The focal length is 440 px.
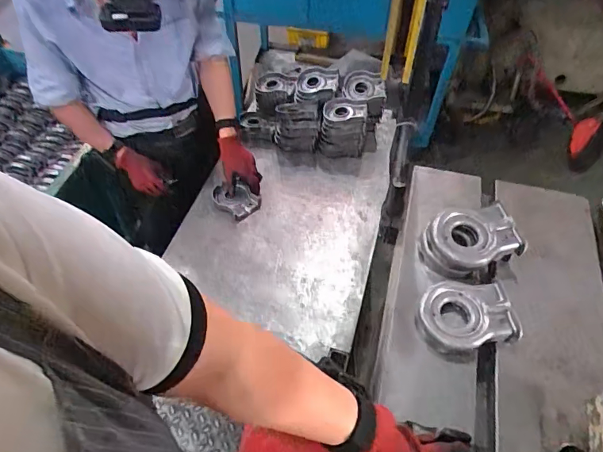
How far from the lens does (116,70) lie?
104.1 cm

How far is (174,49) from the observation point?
1.046 meters

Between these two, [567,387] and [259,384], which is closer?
[259,384]

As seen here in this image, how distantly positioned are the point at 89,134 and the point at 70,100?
0.340 feet

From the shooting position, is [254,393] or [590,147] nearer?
[254,393]

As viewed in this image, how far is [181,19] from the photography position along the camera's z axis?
0.976 metres

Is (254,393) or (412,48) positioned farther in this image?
(412,48)

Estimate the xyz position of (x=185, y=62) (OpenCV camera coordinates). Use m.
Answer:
(-0.285, -0.401, 1.087)

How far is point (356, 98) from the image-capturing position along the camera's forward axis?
1.333 meters

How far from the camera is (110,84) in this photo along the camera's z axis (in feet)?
3.446

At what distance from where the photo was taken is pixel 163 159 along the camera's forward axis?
1.231 metres

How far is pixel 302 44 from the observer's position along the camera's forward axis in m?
2.610

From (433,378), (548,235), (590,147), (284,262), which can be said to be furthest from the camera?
(590,147)

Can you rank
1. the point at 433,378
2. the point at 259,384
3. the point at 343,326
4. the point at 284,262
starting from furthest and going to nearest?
the point at 284,262
the point at 343,326
the point at 433,378
the point at 259,384

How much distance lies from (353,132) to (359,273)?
0.416m

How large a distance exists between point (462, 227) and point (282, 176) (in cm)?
77.0

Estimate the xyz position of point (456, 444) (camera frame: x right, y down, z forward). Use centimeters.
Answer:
(17.4, 24.6, 49.9)

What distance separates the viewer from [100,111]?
3.721 ft

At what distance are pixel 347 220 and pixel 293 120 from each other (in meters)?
0.338

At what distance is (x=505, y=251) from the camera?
645 mm

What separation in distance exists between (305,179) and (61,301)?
3.667 feet

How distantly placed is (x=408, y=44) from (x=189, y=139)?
703 mm

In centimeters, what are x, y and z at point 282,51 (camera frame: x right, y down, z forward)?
(-11.8, -106.3, 269.6)
